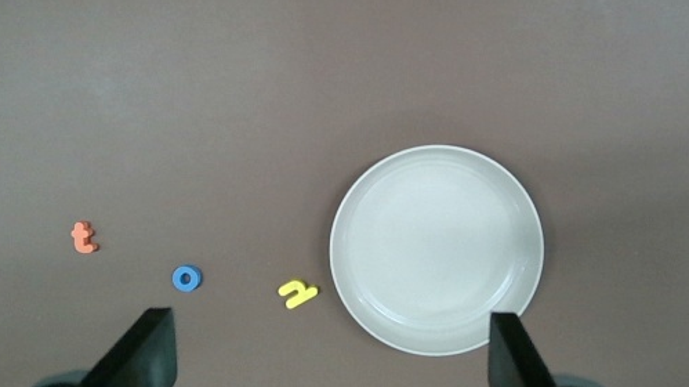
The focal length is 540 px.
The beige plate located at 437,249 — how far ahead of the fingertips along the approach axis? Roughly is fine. around 34 cm
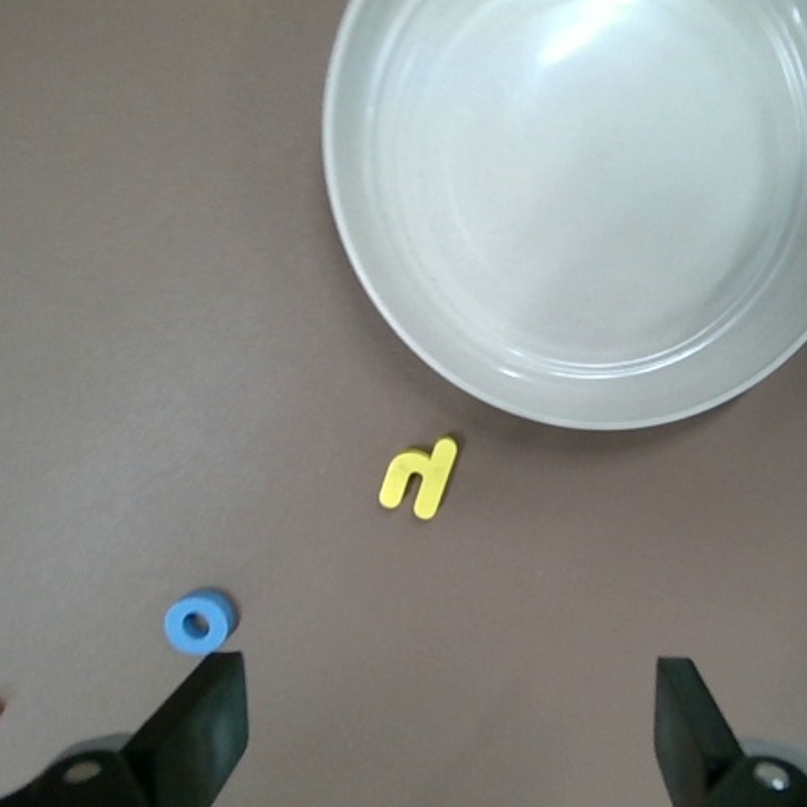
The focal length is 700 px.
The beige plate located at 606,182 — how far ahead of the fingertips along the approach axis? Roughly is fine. around 12 cm
